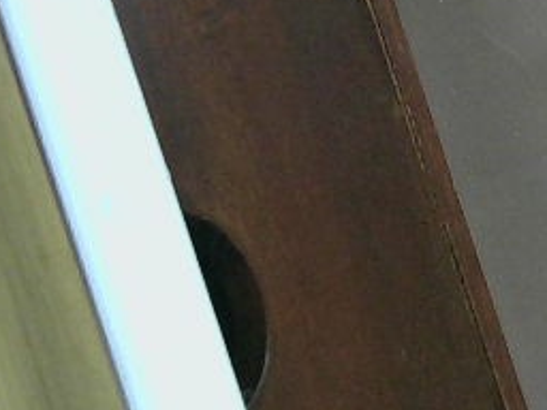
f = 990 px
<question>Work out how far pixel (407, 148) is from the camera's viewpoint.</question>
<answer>0.265 meters</answer>
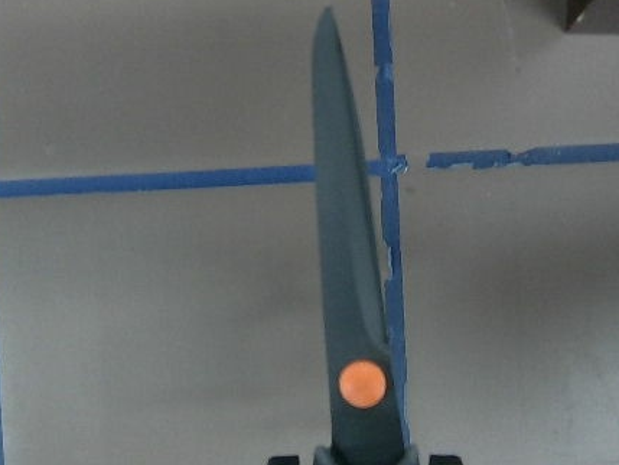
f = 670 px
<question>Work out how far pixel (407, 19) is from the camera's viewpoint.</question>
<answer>0.395 meters</answer>
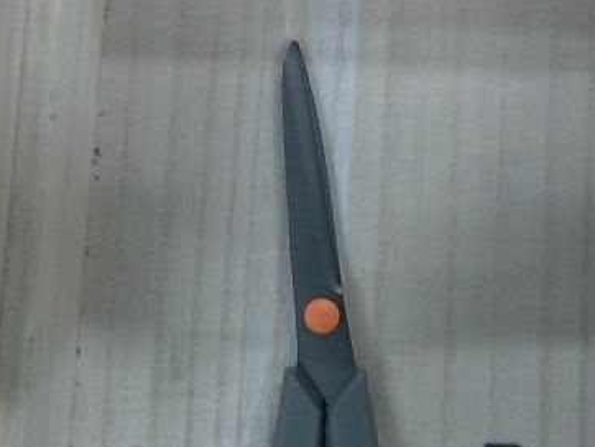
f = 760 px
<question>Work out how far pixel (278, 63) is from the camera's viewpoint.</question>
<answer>0.224 meters</answer>
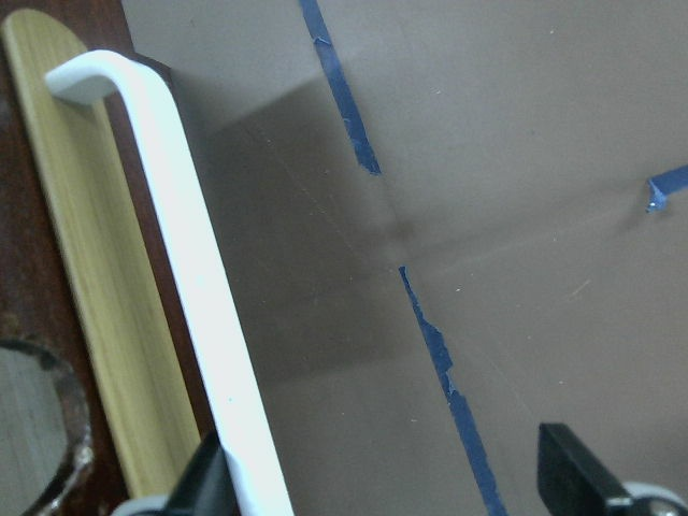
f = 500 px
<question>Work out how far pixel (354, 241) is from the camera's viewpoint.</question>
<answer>0.280 meters</answer>
